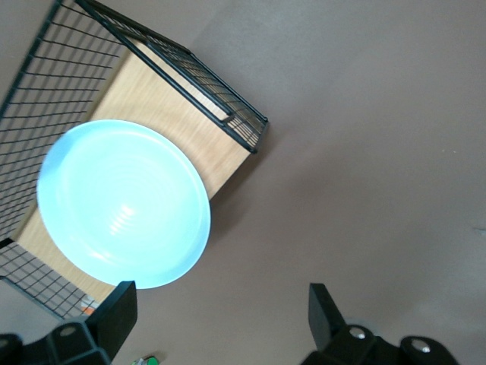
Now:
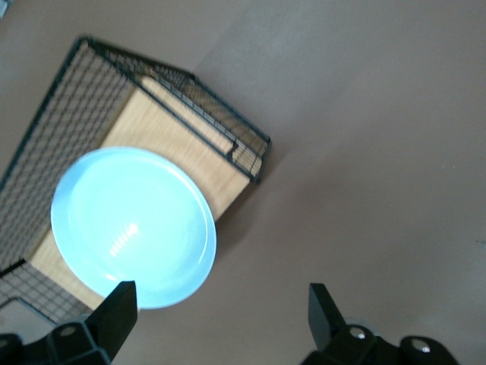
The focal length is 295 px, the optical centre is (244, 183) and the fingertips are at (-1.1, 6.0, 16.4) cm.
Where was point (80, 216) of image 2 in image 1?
[69, 194]
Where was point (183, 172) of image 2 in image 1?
[176, 147]
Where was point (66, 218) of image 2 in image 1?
[54, 197]
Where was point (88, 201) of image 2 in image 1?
[77, 178]
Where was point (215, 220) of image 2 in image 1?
[209, 198]
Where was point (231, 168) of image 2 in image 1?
[228, 141]
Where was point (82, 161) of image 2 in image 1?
[70, 134]
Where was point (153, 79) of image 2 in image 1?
[147, 47]
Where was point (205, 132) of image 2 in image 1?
[201, 101]
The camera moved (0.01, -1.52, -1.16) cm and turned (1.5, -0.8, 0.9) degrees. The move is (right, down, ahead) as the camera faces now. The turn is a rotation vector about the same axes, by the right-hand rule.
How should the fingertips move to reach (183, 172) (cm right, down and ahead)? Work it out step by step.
In image 1: (176, 147)
Lens distortion: small
Without the rotation = (176, 147) rotated by (-1.5, 0.8, -0.9) degrees = (180, 156)
Shift in y = 156 - 172 = -16 px
Pixels from centre = 156 - 183 = -27 px
Depth = (focal length * move down - pixels from centre * move ahead) / shift = (295 * (-1.52) - (-27) * (-1.16)) / (-16) = (-448.4 - 31.32) / (-16) = -479.72 / (-16) = 30.0 cm
Right of the camera = (x - centre x) * depth / focal length = (183 - 244) * 30.0 / 295 = -6.2 cm
Down from the camera = (y - centre y) * depth / focal length = (172 - 183) * 30.0 / 295 = -1.1 cm
From the fingertips = (right, down, depth) - fingertips = (-6.2, -1.1, 30.0) - (-1.1, 6.0, 16.4) = (-5.1, -7.1, 13.6) cm
Between the fingers? no
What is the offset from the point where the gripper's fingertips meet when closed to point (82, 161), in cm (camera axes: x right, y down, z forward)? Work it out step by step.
In image 1: (70, 134)
Lens distortion: small
Without the rotation = (70, 134) rotated by (-1.5, 0.8, -0.9) degrees = (75, 145)
Shift in y = 145 - 161 = -16 px
Pixels from centre = 145 - 183 = -38 px
Depth = (focal length * move down - pixels from centre * move ahead) / shift = (295 * (-1.52) - (-38) * (-1.16)) / (-16) = (-448.4 - 44.08) / (-16) = -492.48 / (-16) = 30.8 cm
Right of the camera ≈ -17.1 cm
Down from the camera ≈ -2.3 cm
From the fingertips = (right, down, depth) - fingertips = (-17.1, -2.3, 30.8) - (-1.1, 6.0, 16.4) = (-16.0, -8.3, 14.4) cm
Between the fingers? no
